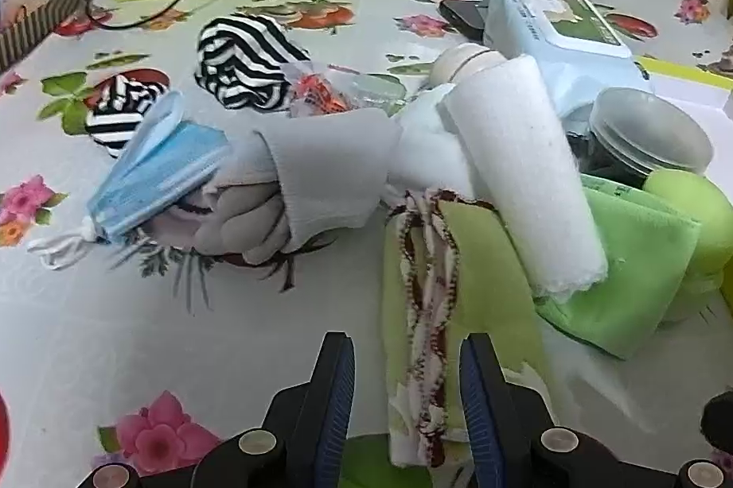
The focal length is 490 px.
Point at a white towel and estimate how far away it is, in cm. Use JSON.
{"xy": [504, 119], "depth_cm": 19.2}
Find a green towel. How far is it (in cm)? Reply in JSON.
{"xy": [650, 241], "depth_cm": 17.1}
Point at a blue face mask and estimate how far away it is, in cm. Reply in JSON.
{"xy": [173, 155], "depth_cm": 21.9}
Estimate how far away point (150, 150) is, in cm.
21.4
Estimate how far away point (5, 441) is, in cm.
13.1
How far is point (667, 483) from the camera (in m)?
0.069
